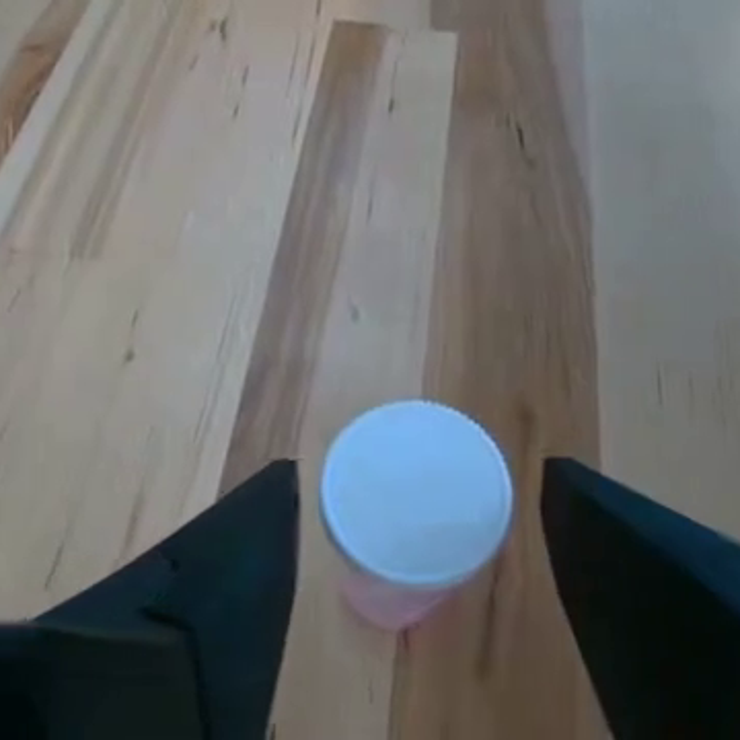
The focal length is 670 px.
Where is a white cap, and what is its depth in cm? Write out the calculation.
Pixel: (418, 479)
Edge pixels: (321, 494), (510, 494)
Span in the image = 510 - 321 = 189 px
Actual span ≈ 2.5 cm
Depth = focal length * actual span / span in the image = 670 * 2.5 / 189 = 8.9 cm
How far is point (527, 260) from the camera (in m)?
0.184
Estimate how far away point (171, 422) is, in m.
0.159
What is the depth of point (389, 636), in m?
0.138
